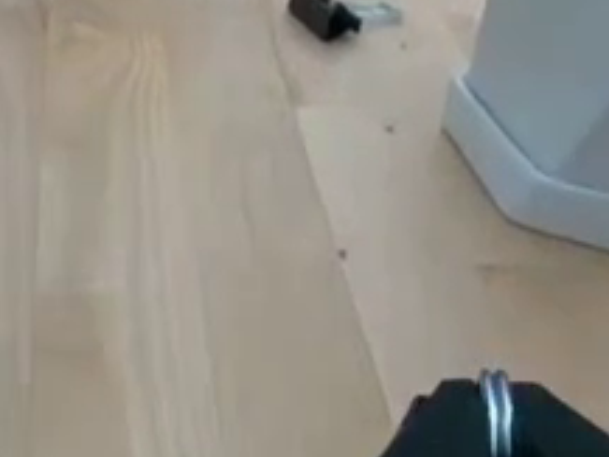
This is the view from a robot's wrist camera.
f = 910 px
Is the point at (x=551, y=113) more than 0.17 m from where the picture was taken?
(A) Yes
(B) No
A

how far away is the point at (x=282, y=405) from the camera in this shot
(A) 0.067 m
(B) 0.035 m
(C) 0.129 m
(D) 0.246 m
D

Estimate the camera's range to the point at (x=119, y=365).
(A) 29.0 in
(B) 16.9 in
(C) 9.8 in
C

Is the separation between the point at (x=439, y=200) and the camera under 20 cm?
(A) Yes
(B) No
B

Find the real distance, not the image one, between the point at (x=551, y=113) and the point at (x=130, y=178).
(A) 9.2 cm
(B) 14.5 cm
B

